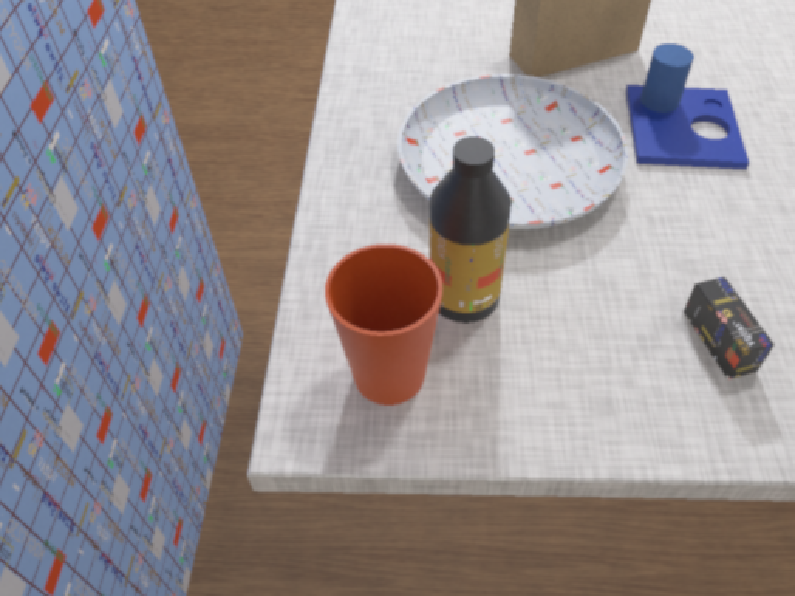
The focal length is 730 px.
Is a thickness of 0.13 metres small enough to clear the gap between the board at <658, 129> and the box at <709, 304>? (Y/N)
Y

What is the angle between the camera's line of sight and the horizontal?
about 52°

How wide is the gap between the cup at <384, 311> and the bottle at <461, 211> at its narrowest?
about 0.03 metres

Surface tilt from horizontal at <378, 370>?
about 84°

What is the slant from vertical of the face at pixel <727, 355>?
about 0°

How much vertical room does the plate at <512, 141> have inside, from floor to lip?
about 0.02 metres

